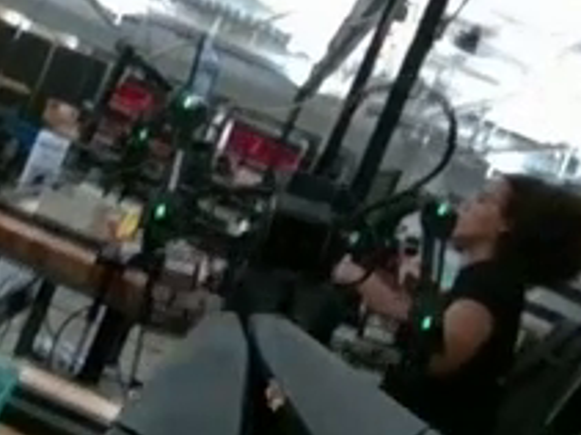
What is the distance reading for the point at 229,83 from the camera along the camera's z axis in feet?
17.887

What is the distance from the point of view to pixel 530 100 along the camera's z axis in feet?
17.776

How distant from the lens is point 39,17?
5503 millimetres

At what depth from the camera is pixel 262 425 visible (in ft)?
0.299

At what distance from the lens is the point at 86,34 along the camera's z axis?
553.2cm

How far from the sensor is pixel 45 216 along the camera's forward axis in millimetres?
1958

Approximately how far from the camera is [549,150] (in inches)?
213.95
